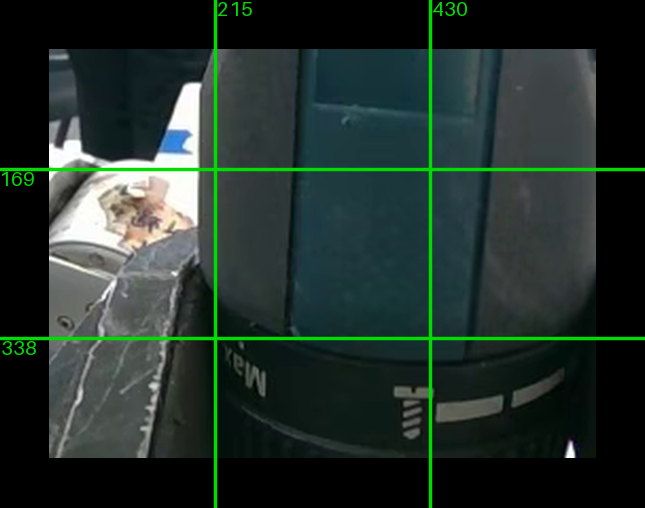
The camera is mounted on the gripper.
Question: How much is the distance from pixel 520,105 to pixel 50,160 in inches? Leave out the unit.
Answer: 8

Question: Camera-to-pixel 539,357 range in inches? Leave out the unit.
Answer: 3

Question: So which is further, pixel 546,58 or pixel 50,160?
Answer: pixel 50,160

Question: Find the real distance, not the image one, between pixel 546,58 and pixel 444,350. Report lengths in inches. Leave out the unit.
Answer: 1

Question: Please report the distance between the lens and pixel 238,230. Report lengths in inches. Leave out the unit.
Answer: 3

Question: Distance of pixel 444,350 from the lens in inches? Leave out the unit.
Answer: 3

